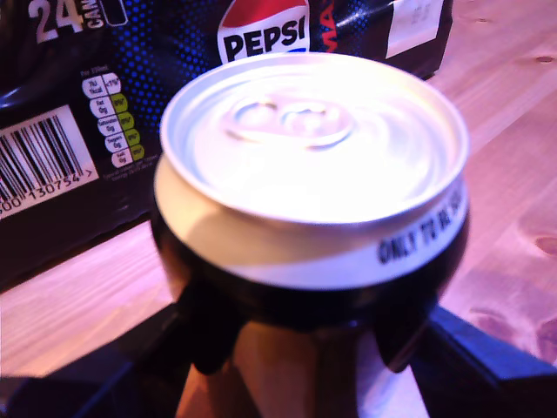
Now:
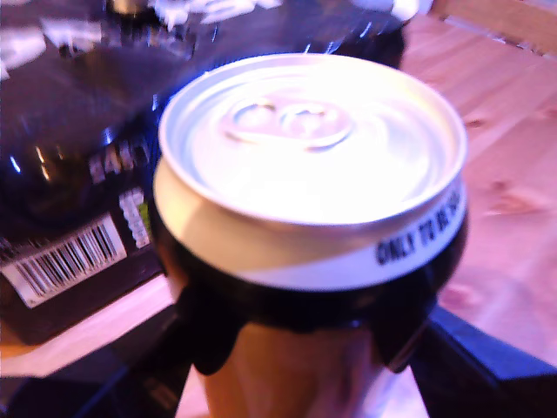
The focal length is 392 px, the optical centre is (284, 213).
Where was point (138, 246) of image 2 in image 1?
[115, 163]
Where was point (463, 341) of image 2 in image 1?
on the gripper
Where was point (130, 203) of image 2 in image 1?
[100, 88]
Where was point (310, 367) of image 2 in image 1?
moved
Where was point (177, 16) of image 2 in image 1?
out of view
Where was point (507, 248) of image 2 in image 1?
out of view
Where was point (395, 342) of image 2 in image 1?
on the gripper
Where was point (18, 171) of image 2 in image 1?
out of view
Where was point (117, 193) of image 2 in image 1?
[79, 70]
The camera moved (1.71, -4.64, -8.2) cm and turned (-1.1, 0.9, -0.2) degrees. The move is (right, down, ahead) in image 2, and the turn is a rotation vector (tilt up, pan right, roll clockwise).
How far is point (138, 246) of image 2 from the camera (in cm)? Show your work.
Match in image 1: (115, 163)
Lens distortion: small
With the camera's turn undone = (115, 163) rotated by (1.1, -0.9, 0.2) degrees = (107, 154)
Parallax in y = 154 - 246 = -92 px
Pixels from centre = 154 - 213 = -59 px
Depth = (focal length * move down - pixels from centre * move ahead) / parallax = (392 * (-4.64) - (-59) * (-8.2)) / (-92) = (-1818.88 - 483.8) / (-92) = -2302.68 / (-92) = 25.0 cm
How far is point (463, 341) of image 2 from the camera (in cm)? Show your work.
Match in image 1: it moves with the camera, so can't triangulate
Depth: about 9.2 cm
